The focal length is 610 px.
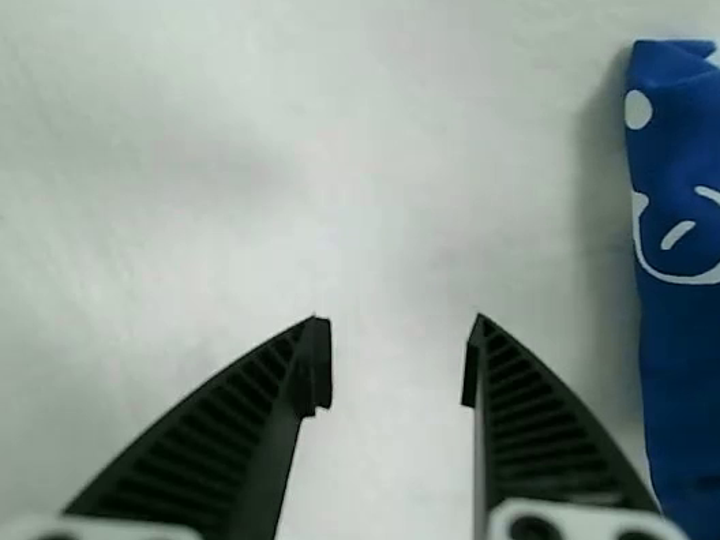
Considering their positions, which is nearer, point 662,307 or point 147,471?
point 147,471

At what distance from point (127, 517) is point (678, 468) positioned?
162 mm

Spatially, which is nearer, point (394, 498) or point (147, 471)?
point (147, 471)

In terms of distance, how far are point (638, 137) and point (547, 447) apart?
0.334 feet

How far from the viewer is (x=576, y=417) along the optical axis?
9.8cm

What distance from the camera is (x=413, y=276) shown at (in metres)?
0.189

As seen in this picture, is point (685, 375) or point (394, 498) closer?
point (685, 375)

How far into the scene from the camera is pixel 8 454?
215mm

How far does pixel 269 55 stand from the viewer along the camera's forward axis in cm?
16.4

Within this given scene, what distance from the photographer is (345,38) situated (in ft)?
0.534

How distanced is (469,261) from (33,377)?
0.146 meters

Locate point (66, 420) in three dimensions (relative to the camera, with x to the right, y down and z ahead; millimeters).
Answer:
(-99, 51, 210)

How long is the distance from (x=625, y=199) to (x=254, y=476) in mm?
137

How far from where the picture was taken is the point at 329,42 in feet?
0.535

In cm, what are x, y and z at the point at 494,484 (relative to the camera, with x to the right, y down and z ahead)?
(1.8, 2.9, 8.6)

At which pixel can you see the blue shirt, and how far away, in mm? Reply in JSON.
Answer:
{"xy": [715, 265], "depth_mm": 157}

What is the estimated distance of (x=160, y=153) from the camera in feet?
0.573

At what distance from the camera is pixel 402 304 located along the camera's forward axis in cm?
19.3
